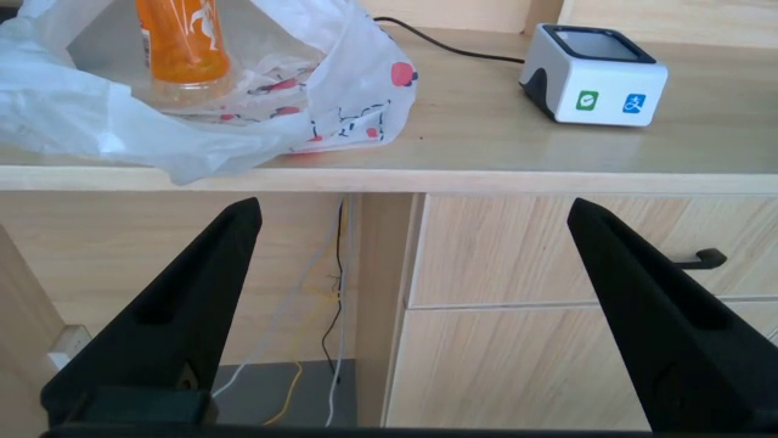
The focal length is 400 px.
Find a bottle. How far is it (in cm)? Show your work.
Position in the image: (187, 59)
Opposite edges: (147, 56), (222, 41)
Size in pixels = √((222 - 147)² + (56 - 41)²) = 76 px
Physical size ≈ 6.3 cm
Distance = focal length · physical size / size in pixels = 400 · 6.3 / 76 = 33.2 cm
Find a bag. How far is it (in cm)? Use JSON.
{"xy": [322, 96], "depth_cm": 27.3}
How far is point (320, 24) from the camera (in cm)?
39.2
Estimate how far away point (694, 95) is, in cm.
43.3
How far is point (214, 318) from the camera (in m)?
0.094
